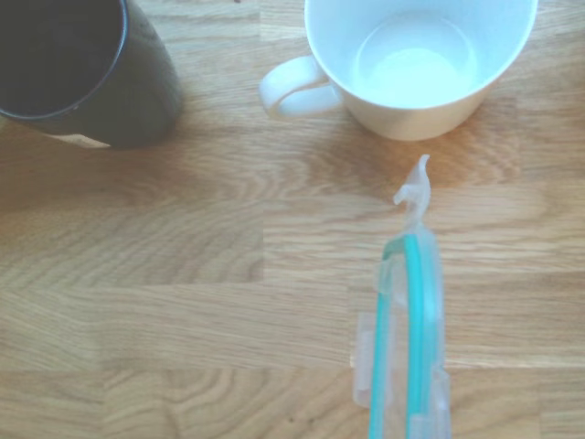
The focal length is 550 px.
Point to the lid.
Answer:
[407,358]

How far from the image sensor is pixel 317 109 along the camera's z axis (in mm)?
295

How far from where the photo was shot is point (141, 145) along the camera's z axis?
345mm

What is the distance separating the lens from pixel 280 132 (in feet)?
1.115

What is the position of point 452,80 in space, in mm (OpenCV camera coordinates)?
(89, -84, 323)

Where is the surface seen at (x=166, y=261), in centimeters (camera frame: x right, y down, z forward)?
(-8.3, 2.3, 34.1)

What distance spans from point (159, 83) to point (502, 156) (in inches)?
7.79

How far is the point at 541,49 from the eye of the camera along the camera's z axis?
12.59 inches

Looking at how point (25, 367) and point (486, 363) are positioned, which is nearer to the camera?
point (486, 363)

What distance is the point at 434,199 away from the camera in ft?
1.044

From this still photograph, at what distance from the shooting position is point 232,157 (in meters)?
0.343

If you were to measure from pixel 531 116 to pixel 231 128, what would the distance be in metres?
0.178

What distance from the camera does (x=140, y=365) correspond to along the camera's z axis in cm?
33.5

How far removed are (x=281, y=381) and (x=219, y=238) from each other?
9.3cm

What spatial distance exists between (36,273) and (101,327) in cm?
5.7

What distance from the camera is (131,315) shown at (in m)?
0.340

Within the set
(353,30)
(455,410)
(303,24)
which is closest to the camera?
(455,410)

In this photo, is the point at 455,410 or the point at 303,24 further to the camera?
the point at 303,24
